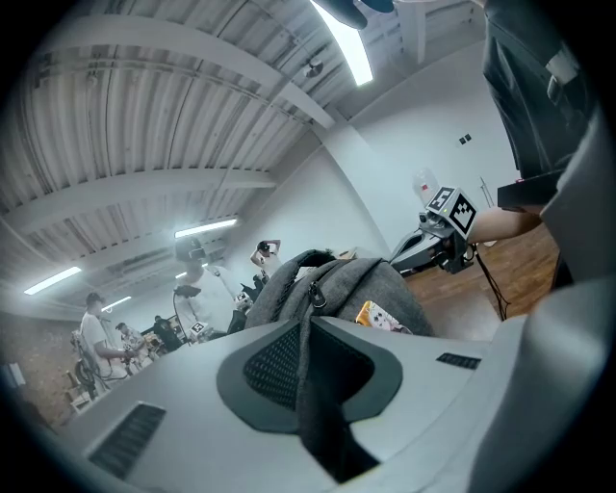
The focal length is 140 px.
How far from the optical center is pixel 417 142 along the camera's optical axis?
162.8 centimetres

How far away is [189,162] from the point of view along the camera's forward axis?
61.05 inches

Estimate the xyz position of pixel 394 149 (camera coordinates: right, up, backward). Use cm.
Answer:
(137.2, 144.8, -182.9)

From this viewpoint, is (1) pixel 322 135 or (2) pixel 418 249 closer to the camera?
(2) pixel 418 249

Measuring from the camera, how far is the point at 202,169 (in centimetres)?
178.1

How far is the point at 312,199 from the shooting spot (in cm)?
281.4

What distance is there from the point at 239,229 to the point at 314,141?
3089 mm

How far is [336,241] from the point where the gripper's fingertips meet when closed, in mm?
2795

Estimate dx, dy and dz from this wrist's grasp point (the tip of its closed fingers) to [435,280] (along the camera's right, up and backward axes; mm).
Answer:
(1814, -475, -1504)

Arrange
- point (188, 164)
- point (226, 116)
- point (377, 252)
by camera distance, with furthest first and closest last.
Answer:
point (377, 252) > point (188, 164) > point (226, 116)

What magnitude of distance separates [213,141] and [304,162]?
1.65 metres

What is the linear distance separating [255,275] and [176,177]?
3403 mm

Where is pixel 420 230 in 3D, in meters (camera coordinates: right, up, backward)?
(0.243, 0.026, -0.262)

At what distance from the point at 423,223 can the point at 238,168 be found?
9.458 feet

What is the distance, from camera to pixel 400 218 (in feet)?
6.42

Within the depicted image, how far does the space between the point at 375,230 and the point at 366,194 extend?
69.8 cm

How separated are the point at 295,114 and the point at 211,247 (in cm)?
441.9

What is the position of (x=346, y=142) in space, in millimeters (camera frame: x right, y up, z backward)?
(657, 1604, -1998)

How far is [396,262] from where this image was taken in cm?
24.5

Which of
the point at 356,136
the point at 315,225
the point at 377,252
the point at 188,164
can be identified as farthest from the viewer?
the point at 315,225

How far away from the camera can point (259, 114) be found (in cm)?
148.4

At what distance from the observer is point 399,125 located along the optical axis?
1660 mm

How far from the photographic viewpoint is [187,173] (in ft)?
5.20

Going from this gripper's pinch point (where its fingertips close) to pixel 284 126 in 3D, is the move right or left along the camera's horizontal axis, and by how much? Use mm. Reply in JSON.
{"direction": "left", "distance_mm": 352}

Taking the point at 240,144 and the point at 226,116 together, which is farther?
the point at 240,144

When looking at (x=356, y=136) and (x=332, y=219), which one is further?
(x=332, y=219)

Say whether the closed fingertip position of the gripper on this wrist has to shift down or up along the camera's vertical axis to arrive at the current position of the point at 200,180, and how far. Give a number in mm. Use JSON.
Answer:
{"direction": "up", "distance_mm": 949}
